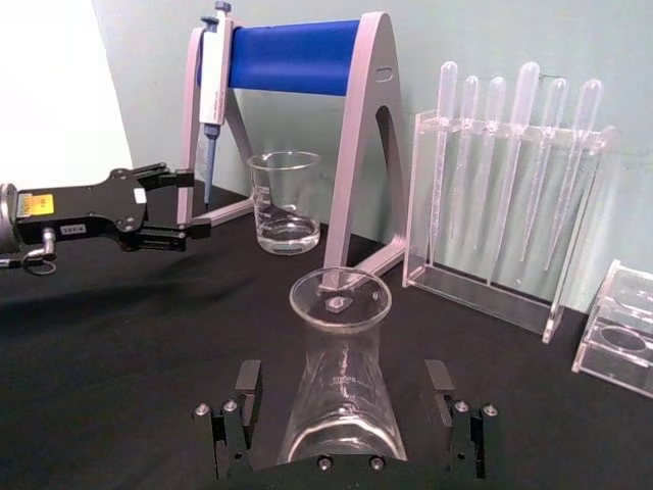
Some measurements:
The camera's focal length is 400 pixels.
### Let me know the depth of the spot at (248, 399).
The estimated depth of the spot at (248, 399) from the camera is 14.5 cm.

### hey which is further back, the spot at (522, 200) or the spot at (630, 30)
Between the spot at (522, 200) and the spot at (630, 30), the object deeper in the scene is the spot at (522, 200).

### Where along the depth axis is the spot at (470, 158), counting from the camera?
The camera is separated from the spot at (470, 158) by 41.8 cm.

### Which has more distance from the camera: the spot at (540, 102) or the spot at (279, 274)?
Of the spot at (279, 274) and the spot at (540, 102), the camera is farther from the spot at (279, 274).

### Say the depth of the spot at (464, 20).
Along the camera's viewing axis, the spot at (464, 20) is 38.1 cm out.

